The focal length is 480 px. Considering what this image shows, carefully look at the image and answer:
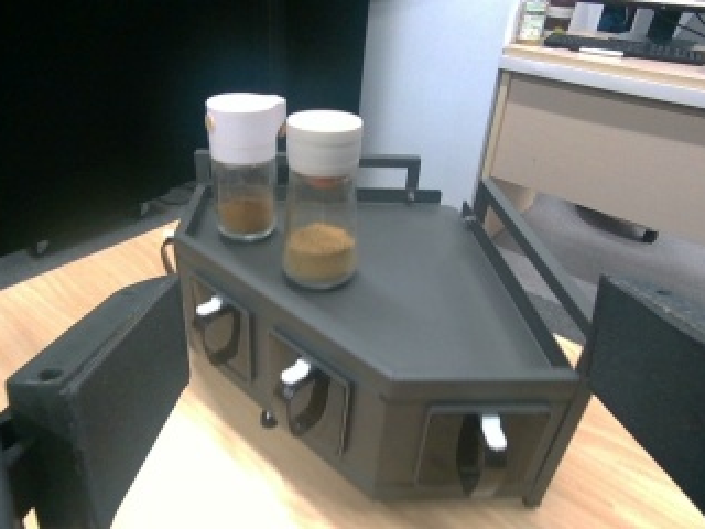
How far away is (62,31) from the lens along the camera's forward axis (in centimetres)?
140.9

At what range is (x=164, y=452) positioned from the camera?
15.40 inches

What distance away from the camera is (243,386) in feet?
1.37

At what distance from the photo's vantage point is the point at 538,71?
1.60 meters

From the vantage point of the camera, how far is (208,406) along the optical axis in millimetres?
438

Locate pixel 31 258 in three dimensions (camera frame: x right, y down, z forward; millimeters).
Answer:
(-1148, -20, 1686)

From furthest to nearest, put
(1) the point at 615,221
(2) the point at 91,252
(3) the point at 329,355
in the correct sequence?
(1) the point at 615,221, (2) the point at 91,252, (3) the point at 329,355

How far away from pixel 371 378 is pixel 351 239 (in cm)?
13.6

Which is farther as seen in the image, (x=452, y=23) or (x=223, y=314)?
(x=452, y=23)

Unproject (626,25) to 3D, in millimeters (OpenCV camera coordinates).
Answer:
(1071, -935, 1875)

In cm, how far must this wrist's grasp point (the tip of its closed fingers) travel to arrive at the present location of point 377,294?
28.5

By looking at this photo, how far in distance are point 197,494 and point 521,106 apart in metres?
1.69

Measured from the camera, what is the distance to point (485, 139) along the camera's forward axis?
6.070 feet

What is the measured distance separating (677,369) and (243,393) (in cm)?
42.0

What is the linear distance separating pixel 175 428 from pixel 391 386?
9.08 inches

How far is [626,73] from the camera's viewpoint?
142.9 cm

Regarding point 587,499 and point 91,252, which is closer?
point 587,499

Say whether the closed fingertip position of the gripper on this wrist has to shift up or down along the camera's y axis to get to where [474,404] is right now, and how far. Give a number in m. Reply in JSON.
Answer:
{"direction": "down", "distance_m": 0.079}

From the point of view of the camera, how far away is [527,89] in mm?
1666

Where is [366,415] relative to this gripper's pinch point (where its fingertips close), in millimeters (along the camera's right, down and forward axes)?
(2, 91, 198)

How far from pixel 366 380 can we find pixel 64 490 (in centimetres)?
24.1

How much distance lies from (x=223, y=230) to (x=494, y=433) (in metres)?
0.29

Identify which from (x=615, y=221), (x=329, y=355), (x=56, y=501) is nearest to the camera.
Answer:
(x=56, y=501)

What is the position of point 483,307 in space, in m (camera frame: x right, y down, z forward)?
(0.106, 0.035, 0.389)

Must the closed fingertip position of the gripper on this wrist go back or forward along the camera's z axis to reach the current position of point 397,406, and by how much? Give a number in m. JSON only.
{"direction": "forward", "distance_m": 0.179}

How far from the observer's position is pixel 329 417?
13.35 inches
